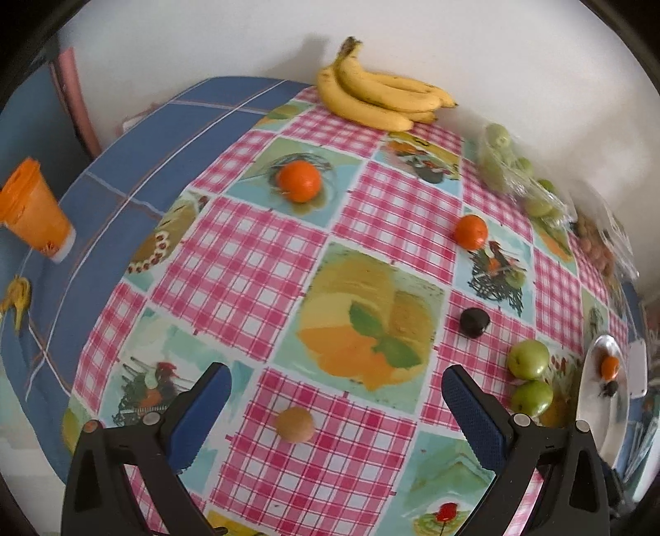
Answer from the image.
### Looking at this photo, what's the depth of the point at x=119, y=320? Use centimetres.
16.6

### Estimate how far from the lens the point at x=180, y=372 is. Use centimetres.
16.1

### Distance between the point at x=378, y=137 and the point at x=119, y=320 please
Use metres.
0.380

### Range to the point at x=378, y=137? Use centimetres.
30.8

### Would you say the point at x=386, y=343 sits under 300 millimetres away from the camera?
yep

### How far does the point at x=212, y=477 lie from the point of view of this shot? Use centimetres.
13.1

